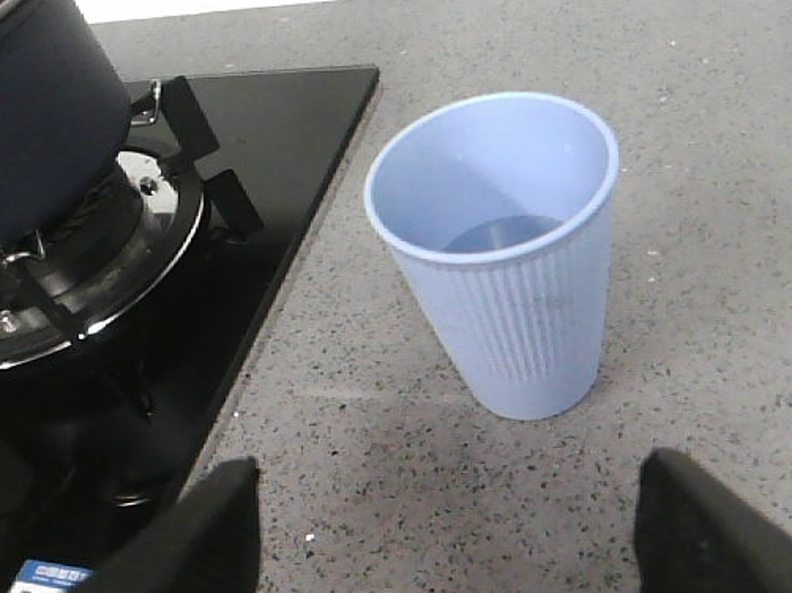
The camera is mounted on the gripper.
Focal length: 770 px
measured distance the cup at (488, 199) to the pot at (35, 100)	7.8in
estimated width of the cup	2.9in
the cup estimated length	4.3in
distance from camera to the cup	11.4in
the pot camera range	12.9in
